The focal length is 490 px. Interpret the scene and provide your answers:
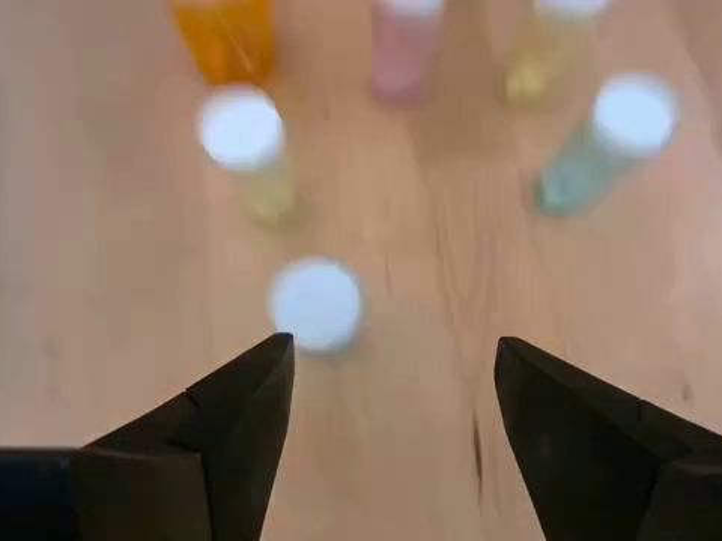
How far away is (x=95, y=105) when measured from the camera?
0.743ft

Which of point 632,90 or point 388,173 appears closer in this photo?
point 632,90

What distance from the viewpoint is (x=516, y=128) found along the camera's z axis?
0.223 meters

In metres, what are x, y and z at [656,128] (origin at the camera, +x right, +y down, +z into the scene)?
(0.092, -0.044, 0.152)

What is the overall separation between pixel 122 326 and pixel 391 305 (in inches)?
4.39

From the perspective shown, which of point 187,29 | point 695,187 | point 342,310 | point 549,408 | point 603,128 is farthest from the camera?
point 695,187

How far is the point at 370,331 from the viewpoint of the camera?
0.198 meters

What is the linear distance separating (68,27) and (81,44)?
0.013m

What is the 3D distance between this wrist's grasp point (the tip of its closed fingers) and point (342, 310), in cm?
3.1

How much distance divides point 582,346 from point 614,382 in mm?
18

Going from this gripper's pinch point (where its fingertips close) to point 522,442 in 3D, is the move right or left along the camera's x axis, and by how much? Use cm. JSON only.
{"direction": "right", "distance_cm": 2.2}

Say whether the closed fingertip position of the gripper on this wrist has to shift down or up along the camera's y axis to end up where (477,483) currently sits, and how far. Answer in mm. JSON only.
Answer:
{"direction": "down", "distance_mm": 60}

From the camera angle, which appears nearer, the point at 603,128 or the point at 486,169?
the point at 603,128

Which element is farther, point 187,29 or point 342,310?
point 187,29

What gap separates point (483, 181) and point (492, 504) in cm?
13.2

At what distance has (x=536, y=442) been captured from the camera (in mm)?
85

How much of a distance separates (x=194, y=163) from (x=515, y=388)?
0.178 meters

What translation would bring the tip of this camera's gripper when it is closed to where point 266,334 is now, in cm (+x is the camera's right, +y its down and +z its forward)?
(-4.6, 0.6, 8.8)

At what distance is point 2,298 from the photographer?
20.1 centimetres

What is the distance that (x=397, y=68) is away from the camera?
204 mm

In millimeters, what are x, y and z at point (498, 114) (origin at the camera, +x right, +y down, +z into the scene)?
(63, -71, 225)

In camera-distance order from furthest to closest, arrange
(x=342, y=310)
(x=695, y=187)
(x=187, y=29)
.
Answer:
(x=695, y=187) → (x=187, y=29) → (x=342, y=310)

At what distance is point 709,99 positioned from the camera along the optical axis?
0.227 meters

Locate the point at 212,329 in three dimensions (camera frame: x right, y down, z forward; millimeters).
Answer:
(-61, 24, 198)

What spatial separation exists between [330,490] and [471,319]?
0.086m

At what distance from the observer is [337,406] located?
19.0 cm

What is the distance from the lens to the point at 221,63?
0.700 ft
